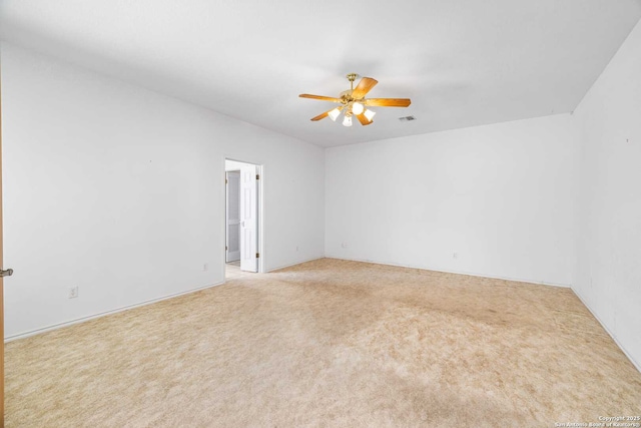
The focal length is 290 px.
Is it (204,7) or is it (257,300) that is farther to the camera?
(257,300)

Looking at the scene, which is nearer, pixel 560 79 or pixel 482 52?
pixel 482 52

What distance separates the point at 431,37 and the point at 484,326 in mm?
2902

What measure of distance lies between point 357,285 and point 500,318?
1.99m

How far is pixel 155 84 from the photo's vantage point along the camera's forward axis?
138 inches

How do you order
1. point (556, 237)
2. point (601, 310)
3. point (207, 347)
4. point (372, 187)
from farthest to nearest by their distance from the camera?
1. point (372, 187)
2. point (556, 237)
3. point (601, 310)
4. point (207, 347)

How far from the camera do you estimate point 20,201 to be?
106 inches

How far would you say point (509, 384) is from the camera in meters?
2.07

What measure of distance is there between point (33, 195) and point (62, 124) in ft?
2.55

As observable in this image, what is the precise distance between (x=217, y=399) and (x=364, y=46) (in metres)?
3.08

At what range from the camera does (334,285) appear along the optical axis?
461 centimetres

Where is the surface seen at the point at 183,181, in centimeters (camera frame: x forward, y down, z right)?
(407, -45, -194)

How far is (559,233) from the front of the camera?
14.9ft

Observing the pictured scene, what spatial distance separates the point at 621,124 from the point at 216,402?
13.5 ft

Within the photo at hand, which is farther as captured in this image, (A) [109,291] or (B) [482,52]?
(A) [109,291]

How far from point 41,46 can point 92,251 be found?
204cm

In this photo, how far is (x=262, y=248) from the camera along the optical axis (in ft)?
17.9

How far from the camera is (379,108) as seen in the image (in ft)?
14.1

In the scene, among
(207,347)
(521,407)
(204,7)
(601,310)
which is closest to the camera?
(521,407)

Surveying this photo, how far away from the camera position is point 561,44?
2629mm

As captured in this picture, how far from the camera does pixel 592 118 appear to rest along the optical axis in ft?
11.6

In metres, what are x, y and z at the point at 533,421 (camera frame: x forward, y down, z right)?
(1.73, 1.25, 1.28)

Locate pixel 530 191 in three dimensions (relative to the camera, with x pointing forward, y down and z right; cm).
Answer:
(474, -36, 346)
